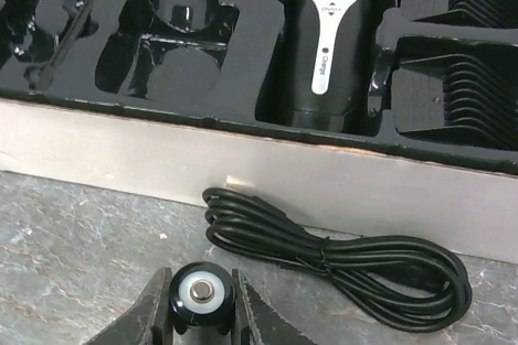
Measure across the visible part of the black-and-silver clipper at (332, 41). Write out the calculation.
Real span ≈ 3.3 cm
Edges: (290, 37), (366, 45)
Span in pixels = √((366 - 290)² + (45 - 37)²) = 76 px
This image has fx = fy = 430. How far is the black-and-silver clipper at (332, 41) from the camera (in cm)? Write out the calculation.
Depth = focal length · real span / span in pixels = 430 · 3.3 / 76 = 18.7 cm
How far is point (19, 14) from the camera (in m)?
0.201
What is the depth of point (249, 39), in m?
0.180
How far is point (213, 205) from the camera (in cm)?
17.5
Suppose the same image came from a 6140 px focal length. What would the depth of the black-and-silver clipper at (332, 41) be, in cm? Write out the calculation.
Depth = focal length · real span / span in pixels = 6140 · 3.3 / 76 = 266.6 cm
